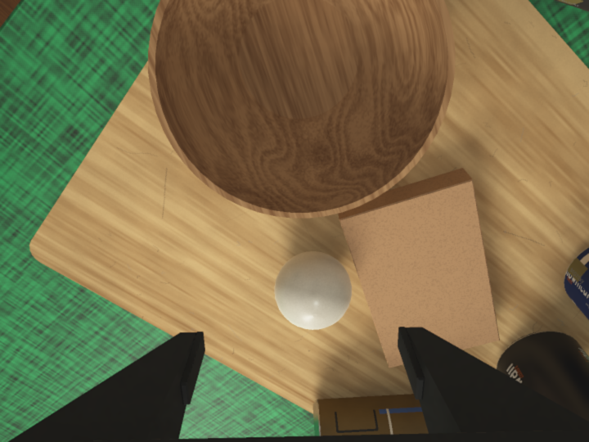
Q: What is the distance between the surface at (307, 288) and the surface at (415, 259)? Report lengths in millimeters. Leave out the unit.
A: 84
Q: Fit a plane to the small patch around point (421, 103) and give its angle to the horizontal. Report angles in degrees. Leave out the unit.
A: 71
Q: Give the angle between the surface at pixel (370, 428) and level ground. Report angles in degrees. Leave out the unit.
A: 69
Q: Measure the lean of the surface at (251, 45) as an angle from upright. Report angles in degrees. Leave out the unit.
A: 90
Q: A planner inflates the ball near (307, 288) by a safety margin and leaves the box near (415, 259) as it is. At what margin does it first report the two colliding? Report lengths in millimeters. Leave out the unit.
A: 7
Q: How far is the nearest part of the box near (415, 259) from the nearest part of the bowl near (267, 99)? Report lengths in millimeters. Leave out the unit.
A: 42
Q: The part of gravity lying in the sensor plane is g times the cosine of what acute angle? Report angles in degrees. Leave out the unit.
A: 61
